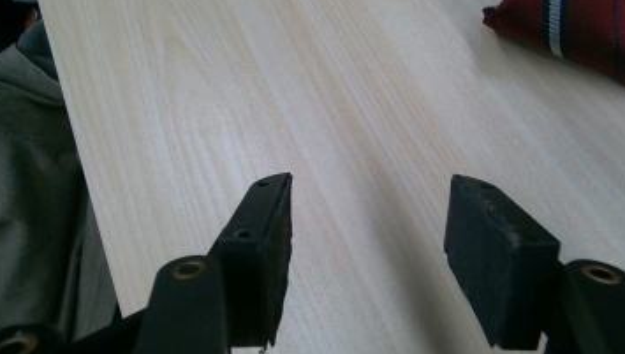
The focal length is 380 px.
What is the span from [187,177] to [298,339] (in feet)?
0.29

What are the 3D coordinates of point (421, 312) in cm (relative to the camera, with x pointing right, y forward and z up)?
(4.0, 13.9, -5.0)

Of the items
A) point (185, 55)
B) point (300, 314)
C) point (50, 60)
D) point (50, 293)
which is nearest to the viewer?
point (300, 314)

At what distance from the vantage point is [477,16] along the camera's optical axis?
0.16 metres

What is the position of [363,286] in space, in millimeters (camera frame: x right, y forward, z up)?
(20, 147, -42)

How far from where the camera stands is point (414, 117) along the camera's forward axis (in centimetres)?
15.6

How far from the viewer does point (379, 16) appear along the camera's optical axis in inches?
6.74

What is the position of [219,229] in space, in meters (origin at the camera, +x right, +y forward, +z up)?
(-0.041, 0.170, -0.023)

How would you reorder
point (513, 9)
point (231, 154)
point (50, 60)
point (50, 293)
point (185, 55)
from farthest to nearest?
point (50, 60) → point (50, 293) → point (185, 55) → point (231, 154) → point (513, 9)

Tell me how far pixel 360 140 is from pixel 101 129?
135 mm

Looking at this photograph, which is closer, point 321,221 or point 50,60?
point 321,221

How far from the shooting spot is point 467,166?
0.15 metres

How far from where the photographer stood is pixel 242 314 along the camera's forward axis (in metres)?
0.07

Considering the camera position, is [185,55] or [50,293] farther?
[50,293]

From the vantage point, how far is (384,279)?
14.5 cm

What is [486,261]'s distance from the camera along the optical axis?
0.256 ft

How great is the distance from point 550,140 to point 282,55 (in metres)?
0.12

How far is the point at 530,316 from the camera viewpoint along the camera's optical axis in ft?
0.23

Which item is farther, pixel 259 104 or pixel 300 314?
pixel 259 104

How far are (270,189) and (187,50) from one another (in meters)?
0.13

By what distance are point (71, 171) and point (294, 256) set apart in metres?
0.21

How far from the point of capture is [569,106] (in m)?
0.14

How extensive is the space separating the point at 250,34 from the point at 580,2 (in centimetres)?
13.7
